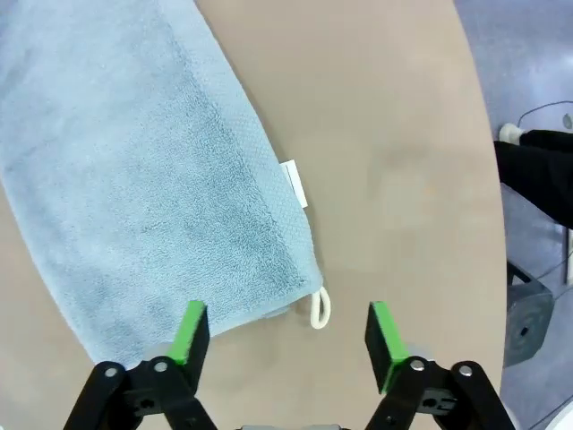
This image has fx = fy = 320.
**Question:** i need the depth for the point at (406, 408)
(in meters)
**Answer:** around 0.084 m

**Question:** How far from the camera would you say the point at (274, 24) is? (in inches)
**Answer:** around 6.9 in

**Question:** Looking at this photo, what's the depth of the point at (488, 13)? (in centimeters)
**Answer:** around 100.6 cm

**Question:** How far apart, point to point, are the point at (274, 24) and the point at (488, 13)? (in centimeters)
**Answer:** around 144.8 cm

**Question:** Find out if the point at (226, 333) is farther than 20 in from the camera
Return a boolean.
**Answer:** false

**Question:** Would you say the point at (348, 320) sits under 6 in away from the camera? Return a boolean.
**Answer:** false

